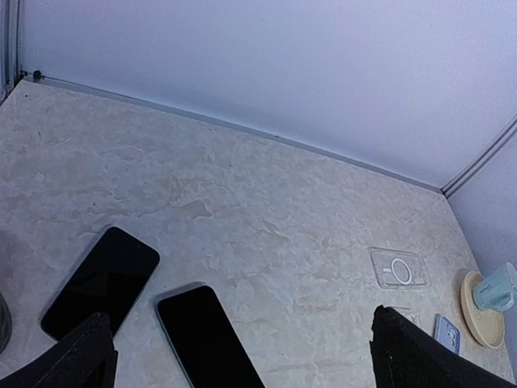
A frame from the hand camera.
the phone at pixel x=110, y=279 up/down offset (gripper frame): Down by 13.6 cm.
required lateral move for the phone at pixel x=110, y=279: Left.
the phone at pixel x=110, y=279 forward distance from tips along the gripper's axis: 15.5 cm.
